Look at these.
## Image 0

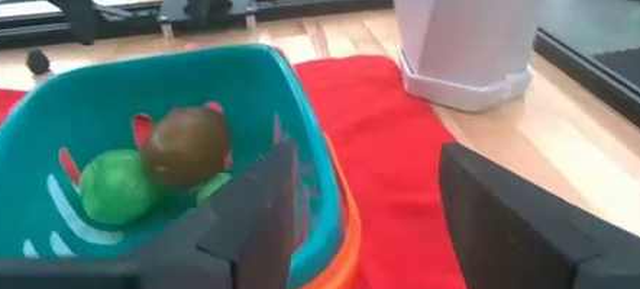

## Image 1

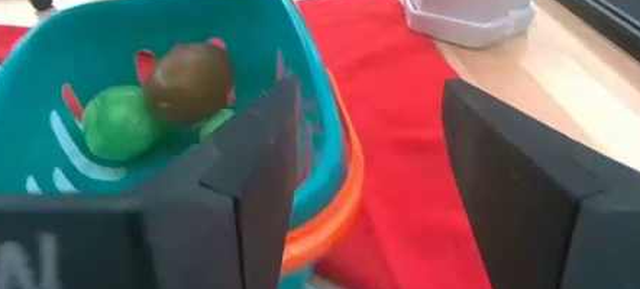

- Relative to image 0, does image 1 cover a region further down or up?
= down
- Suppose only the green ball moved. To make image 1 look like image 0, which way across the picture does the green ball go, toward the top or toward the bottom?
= toward the bottom
